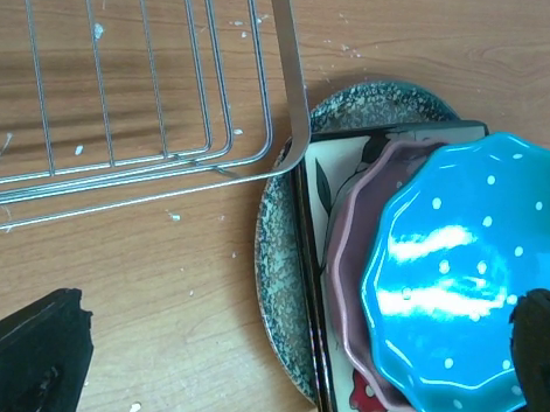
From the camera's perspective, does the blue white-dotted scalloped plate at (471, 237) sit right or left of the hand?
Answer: Right
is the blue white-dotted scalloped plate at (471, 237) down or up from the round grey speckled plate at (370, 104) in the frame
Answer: Down
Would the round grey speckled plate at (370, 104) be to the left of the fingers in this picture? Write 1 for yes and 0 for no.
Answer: 0
